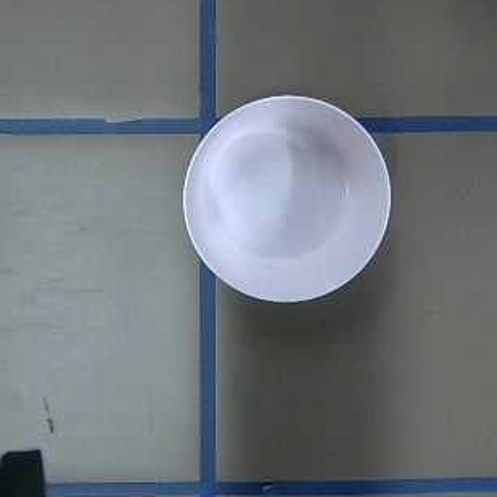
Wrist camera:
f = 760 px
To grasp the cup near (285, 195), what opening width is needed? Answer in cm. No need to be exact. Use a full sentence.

A grasp on the cup near (285, 195) requires a jaw opening of about 12 cm.

